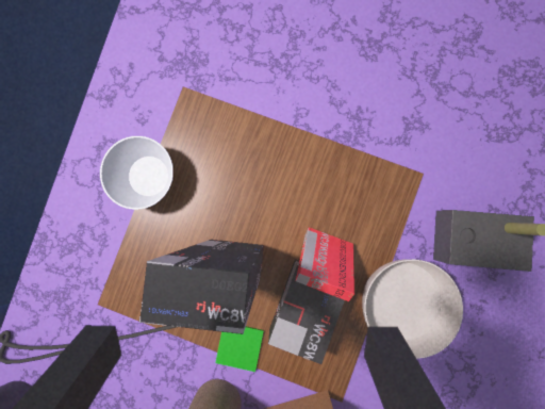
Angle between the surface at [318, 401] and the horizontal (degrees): 90 deg
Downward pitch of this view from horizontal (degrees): 87 deg
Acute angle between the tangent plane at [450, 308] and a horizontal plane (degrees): 76 deg
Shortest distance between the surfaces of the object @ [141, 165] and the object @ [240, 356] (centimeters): 16.4 cm
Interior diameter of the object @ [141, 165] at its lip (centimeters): 8.0 cm
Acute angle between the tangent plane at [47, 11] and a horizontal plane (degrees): 90 deg
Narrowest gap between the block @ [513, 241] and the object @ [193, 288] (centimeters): 20.9 cm
